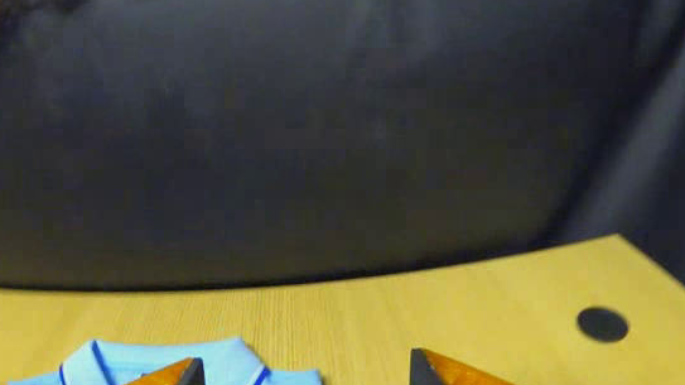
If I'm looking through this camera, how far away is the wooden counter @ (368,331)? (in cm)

31.3 centimetres

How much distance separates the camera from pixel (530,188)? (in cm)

39.3 centimetres

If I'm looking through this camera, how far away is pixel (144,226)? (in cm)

30.7 centimetres

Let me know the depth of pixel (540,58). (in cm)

32.7 centimetres

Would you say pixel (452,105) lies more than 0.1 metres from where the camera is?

yes

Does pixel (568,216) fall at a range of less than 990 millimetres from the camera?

yes

